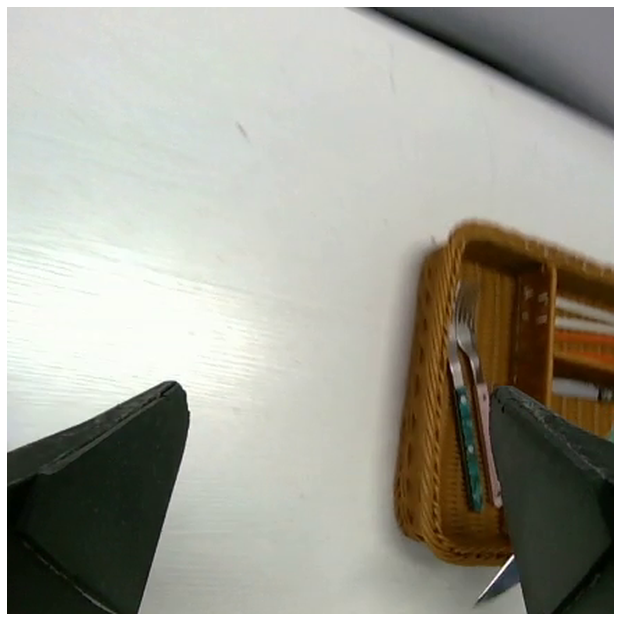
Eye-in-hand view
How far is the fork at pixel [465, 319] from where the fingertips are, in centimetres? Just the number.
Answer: 39.2
